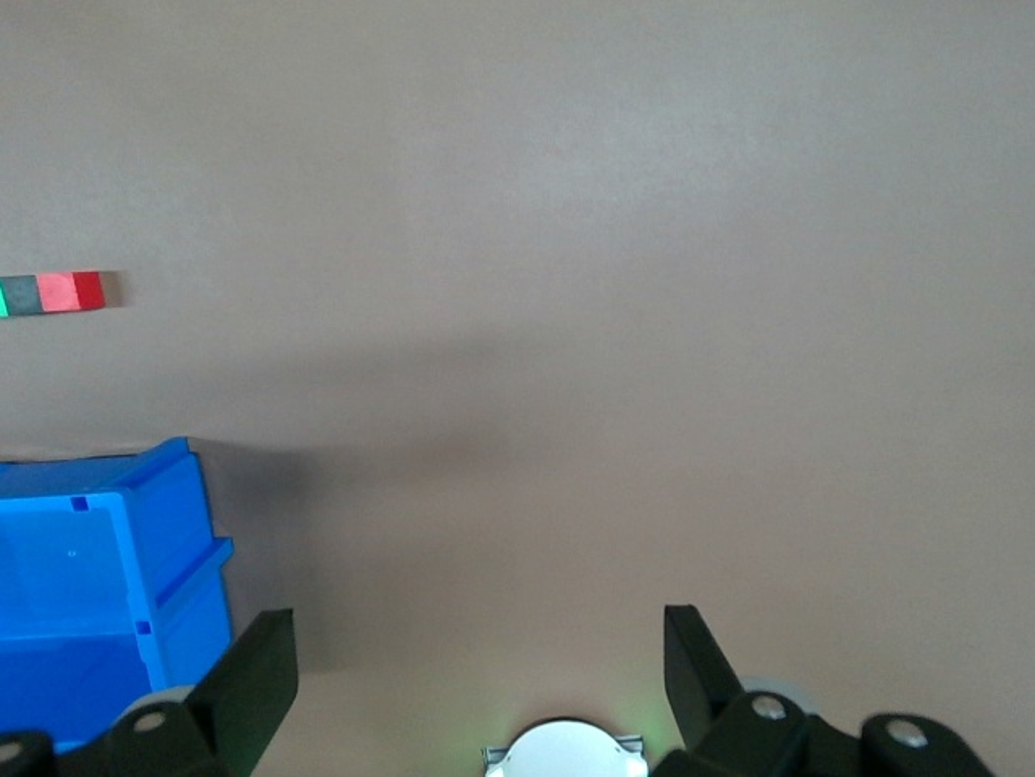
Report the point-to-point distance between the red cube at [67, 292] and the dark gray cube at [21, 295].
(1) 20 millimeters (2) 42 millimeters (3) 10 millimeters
(2) 42 millimeters
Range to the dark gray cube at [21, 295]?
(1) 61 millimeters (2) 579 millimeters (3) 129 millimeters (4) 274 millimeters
(2) 579 millimeters
